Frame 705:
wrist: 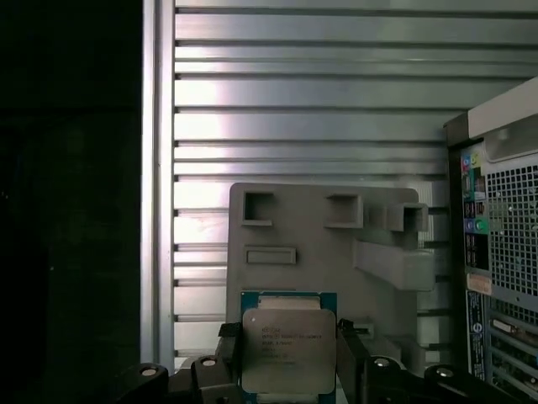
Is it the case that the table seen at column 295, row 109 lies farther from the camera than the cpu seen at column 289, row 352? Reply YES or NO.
YES

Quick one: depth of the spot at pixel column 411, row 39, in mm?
400 mm

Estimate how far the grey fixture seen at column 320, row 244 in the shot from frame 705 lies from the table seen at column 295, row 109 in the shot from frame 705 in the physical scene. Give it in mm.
159 mm

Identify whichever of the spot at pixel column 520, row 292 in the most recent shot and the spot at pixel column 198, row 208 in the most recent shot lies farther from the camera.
the spot at pixel column 198, row 208 in the most recent shot

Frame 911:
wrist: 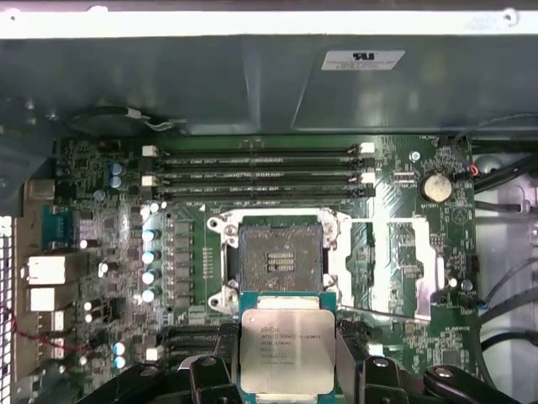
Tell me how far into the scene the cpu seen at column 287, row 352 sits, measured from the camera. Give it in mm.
150 mm

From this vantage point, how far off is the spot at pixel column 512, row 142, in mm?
260 mm

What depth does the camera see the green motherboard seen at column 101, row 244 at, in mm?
236 mm

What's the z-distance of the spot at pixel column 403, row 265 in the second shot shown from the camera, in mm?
240 mm

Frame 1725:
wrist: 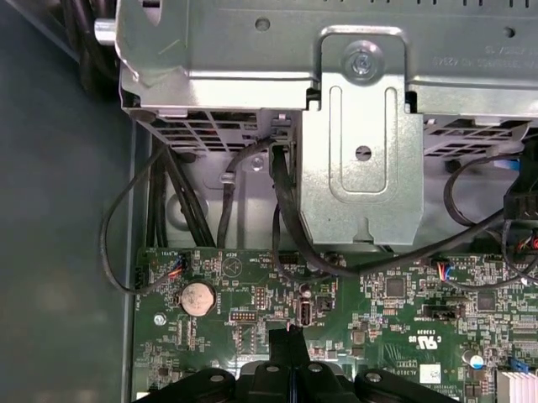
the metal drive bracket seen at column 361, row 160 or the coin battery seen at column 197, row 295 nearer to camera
the metal drive bracket

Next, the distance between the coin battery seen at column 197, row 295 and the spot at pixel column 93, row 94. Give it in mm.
123 mm

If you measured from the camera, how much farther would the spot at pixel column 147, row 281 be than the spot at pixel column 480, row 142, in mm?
30 mm

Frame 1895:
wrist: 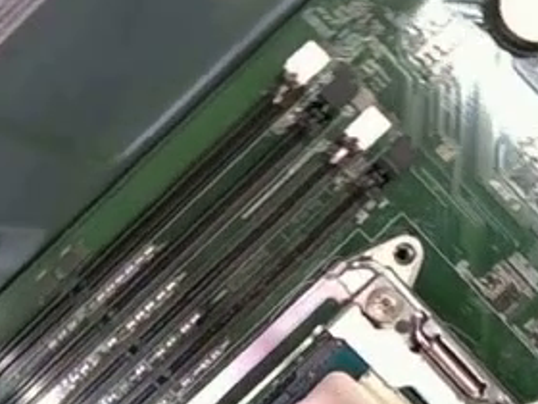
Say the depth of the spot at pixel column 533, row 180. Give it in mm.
193 mm

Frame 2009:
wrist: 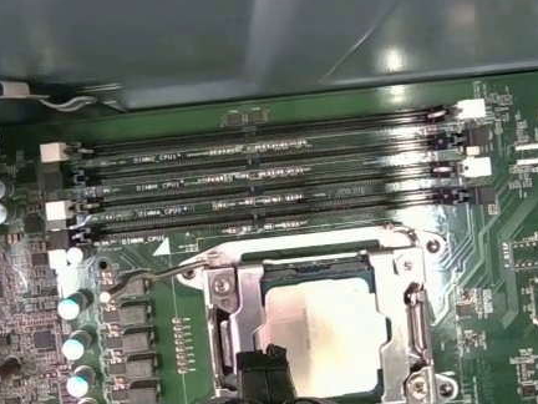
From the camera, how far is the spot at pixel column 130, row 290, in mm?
181 mm

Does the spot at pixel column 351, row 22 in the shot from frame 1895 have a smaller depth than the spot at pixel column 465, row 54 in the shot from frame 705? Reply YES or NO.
YES

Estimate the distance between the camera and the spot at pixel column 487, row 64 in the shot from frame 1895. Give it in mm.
194 mm

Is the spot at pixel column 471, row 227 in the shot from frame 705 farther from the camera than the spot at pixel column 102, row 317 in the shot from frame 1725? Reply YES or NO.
YES

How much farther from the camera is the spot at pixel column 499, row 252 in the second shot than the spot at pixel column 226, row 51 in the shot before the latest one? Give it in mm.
71 mm

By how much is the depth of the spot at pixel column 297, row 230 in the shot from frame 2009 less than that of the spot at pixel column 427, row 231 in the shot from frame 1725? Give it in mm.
34 mm

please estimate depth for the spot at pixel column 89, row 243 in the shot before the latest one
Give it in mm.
193 mm

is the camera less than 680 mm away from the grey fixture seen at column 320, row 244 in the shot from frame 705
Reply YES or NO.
YES

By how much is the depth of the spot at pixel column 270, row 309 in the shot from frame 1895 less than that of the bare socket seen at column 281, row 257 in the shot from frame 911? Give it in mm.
45 mm

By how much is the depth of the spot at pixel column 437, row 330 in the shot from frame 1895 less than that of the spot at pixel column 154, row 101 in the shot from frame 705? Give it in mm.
198 mm

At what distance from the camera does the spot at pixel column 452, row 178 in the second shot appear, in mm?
243 mm

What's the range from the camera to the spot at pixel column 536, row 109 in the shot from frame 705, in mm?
257 mm

